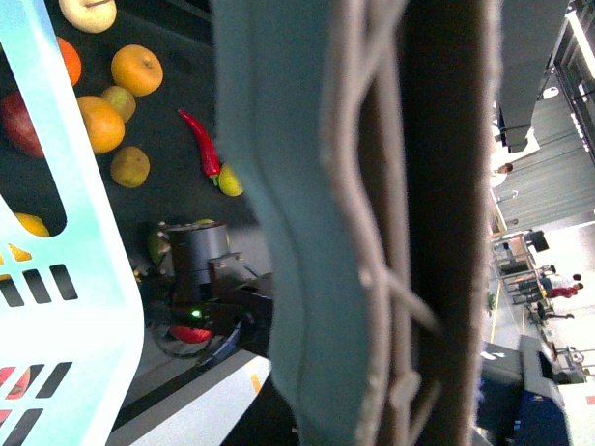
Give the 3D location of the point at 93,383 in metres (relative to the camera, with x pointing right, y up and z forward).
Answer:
(-0.107, -0.084, 0.198)

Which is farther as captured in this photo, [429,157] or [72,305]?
[72,305]

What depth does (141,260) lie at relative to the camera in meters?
0.563

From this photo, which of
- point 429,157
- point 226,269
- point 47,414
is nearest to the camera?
point 429,157

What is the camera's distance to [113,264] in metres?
0.207

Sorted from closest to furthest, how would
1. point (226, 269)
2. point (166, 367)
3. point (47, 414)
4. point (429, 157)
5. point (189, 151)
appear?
point (429, 157), point (47, 414), point (226, 269), point (166, 367), point (189, 151)

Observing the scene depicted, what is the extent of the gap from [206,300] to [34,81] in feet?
0.796

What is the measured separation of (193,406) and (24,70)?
0.188 m

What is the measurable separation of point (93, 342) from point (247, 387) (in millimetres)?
183

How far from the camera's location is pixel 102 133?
1.713 ft

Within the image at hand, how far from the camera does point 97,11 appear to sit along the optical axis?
586 mm

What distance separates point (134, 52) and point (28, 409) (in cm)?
57.5

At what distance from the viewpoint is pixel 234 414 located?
62mm

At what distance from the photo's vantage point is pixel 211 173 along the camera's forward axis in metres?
0.728

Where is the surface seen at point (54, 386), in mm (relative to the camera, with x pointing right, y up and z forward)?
(-130, -88, 202)

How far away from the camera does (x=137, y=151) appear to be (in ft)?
1.907

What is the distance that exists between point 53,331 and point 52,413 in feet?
0.175

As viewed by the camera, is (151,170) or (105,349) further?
(151,170)

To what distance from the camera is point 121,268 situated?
0.693 ft

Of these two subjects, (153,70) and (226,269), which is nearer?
(226,269)

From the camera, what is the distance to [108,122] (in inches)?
20.64

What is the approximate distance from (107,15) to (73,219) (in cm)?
54.9

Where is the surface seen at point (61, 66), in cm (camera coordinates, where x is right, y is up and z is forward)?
(-11.0, 7.3, 17.9)
